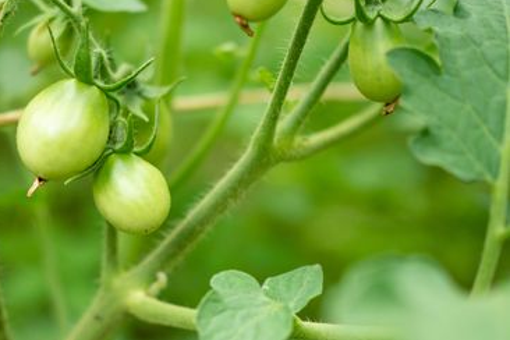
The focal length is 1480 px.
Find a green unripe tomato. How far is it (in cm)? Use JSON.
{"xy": [63, 130], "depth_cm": 38.5}
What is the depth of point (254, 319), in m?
0.361
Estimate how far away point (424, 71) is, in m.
0.381
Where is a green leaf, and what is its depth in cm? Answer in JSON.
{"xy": [251, 312], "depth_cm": 36.4}
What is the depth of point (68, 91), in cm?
39.2
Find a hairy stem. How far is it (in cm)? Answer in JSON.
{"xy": [300, 328], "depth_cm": 38.4}
